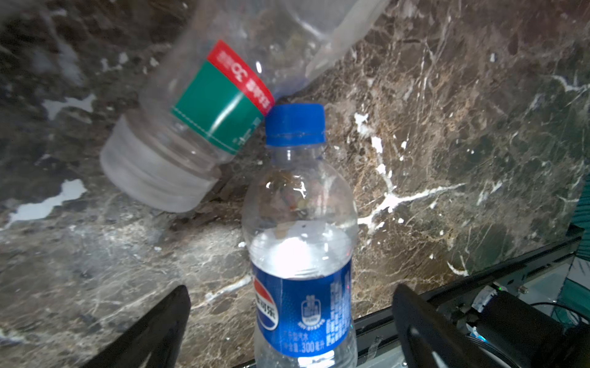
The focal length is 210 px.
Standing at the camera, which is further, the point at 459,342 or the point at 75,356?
the point at 75,356

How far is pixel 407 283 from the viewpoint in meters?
0.217

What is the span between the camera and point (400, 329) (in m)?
0.091

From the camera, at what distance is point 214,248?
5.16 inches

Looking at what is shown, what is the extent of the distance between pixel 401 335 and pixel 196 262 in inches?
4.51

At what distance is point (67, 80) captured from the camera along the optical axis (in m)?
0.089

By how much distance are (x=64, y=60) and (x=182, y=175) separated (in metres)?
0.074

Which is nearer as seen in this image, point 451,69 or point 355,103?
point 355,103

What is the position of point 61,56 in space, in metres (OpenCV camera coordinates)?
(-0.095, -0.048, 0.086)

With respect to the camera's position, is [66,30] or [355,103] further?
[355,103]

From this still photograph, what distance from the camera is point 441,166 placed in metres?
0.192

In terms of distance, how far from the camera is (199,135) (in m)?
0.071

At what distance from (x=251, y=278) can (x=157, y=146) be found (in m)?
0.110

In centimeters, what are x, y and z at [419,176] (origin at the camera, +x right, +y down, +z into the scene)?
(11.6, -0.2, 18.5)

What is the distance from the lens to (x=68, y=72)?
8.8 cm

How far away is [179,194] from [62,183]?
6.9 centimetres

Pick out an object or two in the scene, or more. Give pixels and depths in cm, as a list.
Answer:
- green-and-red label [216,101]: 6.9 cm
- blue-capped Pepsi bottle [301,255]: 9.1 cm

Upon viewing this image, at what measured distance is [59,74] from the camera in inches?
3.44
